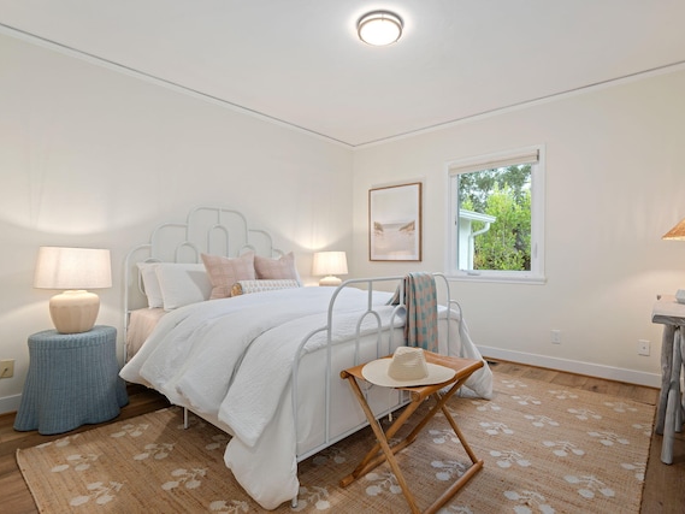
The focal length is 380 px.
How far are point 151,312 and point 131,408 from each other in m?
0.65

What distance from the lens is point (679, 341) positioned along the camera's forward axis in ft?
6.21

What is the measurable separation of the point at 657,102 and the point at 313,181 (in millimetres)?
3219

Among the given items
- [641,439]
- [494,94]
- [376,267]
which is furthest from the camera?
[376,267]

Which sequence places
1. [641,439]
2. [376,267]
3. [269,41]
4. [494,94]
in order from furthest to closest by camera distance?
[376,267]
[494,94]
[269,41]
[641,439]

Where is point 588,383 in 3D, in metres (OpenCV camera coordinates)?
(1.98, 1.02, 3.01)

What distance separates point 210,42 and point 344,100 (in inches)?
50.4

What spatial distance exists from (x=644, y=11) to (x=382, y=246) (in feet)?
10.1

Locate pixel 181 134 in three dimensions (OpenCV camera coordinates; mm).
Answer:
(-1382, -1056, 3350)

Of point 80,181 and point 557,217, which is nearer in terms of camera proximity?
point 80,181

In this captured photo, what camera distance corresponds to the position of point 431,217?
419cm

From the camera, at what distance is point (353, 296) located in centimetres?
273

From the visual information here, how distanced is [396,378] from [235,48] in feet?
8.04

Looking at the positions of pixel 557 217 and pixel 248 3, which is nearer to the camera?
pixel 248 3

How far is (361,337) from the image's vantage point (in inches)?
76.9

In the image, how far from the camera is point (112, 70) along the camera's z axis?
2.96 metres

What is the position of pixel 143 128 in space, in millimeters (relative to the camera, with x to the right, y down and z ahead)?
(-1583, -1030, 3128)

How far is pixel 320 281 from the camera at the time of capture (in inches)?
165

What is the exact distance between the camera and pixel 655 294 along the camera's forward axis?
2842mm

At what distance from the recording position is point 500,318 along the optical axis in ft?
12.0

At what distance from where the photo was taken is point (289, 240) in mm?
4210

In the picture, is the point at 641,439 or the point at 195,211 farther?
the point at 195,211

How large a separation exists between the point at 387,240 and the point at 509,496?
3.22 m
